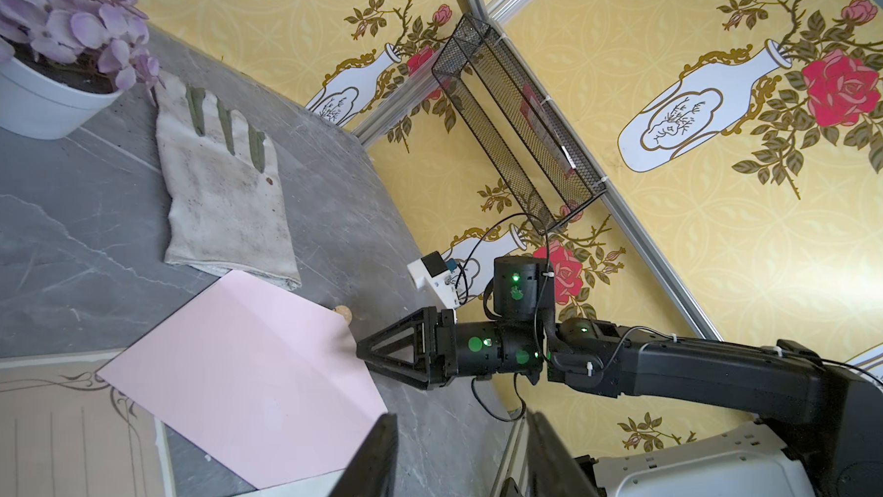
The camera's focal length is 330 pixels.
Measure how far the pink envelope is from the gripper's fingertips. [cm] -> 26.0 centimetres.
